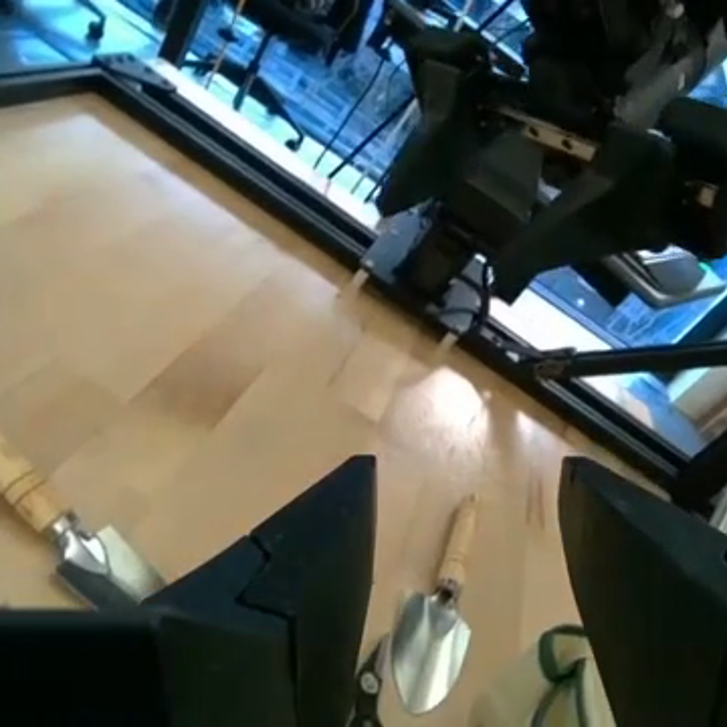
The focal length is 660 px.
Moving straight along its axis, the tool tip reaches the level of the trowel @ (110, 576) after 0.148 metres.
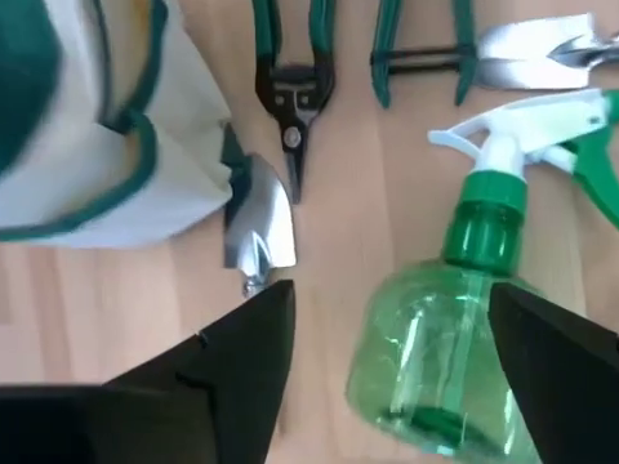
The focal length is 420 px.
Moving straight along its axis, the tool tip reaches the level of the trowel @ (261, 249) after 0.127 metres.
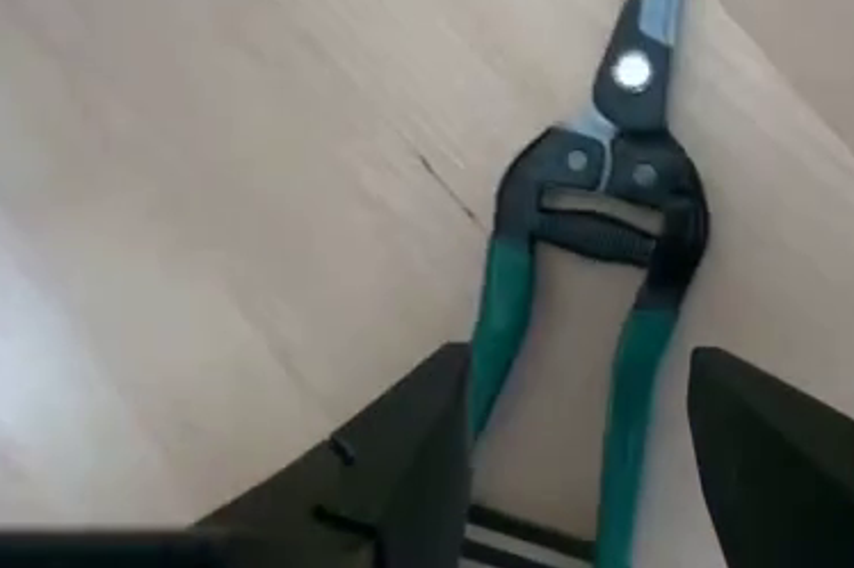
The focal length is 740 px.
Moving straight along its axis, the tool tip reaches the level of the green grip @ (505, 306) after 0.058 metres.
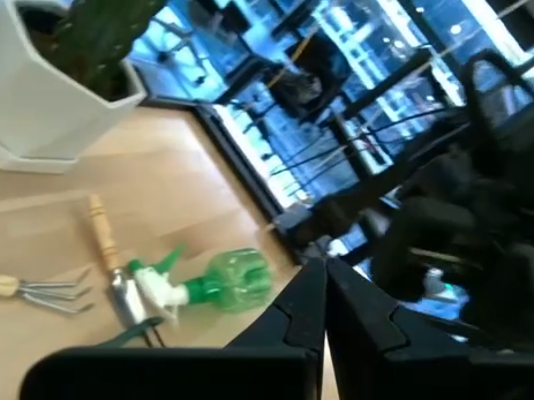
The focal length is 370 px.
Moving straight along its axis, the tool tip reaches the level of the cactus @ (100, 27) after 0.290 metres.
